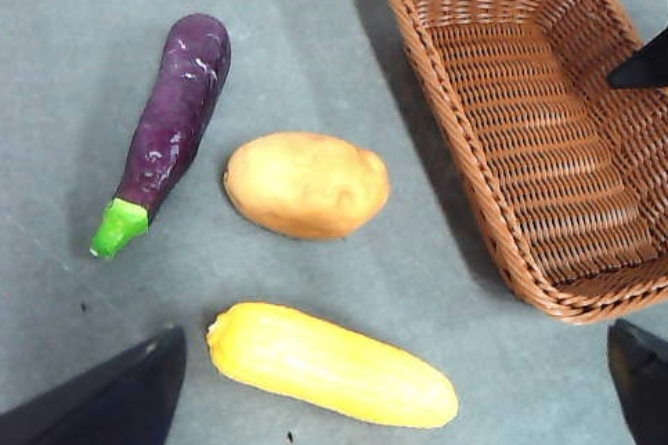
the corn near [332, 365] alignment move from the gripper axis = left by 3.3 cm, then down by 10.5 cm
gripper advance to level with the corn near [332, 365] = 14.9 cm
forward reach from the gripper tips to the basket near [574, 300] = 19.2 cm
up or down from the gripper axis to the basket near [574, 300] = down
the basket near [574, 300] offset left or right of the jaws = right by 9.6 cm
